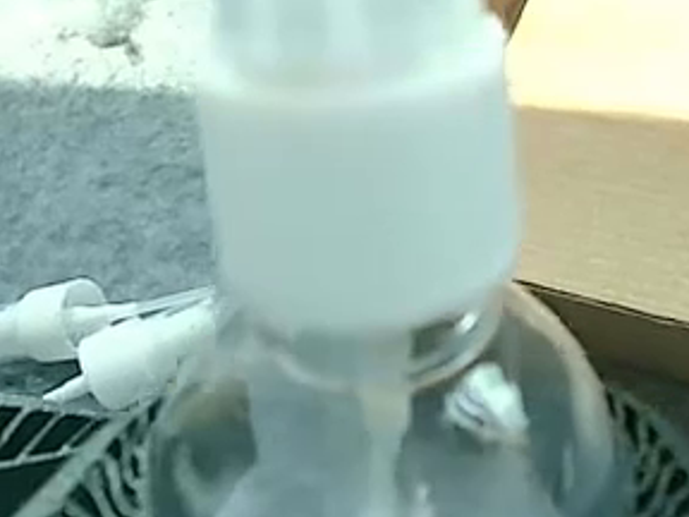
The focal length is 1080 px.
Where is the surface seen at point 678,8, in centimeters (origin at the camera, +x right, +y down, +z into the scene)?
(10.2, -7.6, 32.0)

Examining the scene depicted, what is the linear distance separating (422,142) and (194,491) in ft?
0.14

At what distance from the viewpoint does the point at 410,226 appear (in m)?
0.08

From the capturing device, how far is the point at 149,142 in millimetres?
367

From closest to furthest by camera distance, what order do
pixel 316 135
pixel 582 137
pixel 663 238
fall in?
pixel 316 135
pixel 663 238
pixel 582 137

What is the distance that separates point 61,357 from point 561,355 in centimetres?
23.9

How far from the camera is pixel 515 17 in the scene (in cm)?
33.6

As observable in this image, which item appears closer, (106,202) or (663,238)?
(663,238)

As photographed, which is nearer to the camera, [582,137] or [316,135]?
[316,135]

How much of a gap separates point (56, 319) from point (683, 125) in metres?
0.18

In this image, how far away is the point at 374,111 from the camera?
0.08 m

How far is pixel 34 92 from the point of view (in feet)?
1.31

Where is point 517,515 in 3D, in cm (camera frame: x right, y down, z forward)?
(1.5, 2.3, 9.5)

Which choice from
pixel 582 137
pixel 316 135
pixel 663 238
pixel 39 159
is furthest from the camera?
pixel 39 159

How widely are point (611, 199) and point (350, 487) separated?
0.705 feet

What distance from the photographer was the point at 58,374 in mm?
324

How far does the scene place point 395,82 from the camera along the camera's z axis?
0.255 feet

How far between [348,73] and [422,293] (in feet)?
0.06

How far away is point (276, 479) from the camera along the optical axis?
0.10m

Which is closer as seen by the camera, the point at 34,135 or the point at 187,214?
the point at 187,214

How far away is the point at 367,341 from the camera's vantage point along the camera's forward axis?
0.09m

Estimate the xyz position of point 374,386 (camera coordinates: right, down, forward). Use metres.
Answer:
(0.003, 0.011, 0.091)
